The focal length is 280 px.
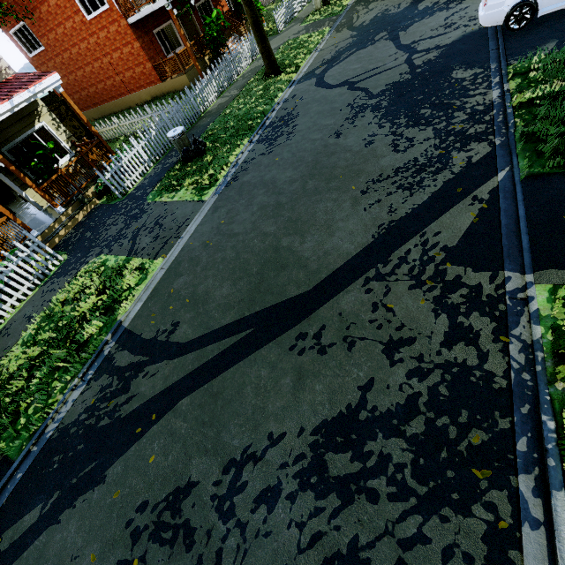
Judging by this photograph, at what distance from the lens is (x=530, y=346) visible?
3.33 meters

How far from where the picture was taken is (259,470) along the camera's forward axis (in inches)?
137

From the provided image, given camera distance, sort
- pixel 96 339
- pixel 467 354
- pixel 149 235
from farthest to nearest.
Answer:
pixel 149 235, pixel 96 339, pixel 467 354

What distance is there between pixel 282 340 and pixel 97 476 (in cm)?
337

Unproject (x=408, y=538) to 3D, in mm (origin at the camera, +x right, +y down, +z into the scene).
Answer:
(1201, 2449, 2697)

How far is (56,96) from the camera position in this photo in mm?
24766

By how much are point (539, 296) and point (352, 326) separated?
2.38 metres

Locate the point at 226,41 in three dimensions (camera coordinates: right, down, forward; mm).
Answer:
(-3479, -14929, 17531)

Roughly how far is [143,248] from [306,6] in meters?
24.6

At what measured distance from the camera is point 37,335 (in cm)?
679

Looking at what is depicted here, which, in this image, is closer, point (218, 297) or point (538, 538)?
point (538, 538)

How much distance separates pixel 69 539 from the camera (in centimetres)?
376

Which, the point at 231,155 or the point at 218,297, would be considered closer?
the point at 218,297

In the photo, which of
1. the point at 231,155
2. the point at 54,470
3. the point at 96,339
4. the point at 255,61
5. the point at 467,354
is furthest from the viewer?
the point at 255,61

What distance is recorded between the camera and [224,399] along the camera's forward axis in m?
4.21

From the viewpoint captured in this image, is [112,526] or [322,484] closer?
[322,484]

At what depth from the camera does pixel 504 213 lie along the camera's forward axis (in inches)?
179

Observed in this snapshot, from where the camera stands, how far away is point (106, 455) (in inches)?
171

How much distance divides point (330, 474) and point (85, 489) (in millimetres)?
3633

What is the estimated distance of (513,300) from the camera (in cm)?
370

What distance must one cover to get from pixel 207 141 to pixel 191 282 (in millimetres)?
7212

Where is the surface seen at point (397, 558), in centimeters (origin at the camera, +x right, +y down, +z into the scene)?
(108, 258, 264)

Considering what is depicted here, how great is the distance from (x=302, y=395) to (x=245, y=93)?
13844 mm
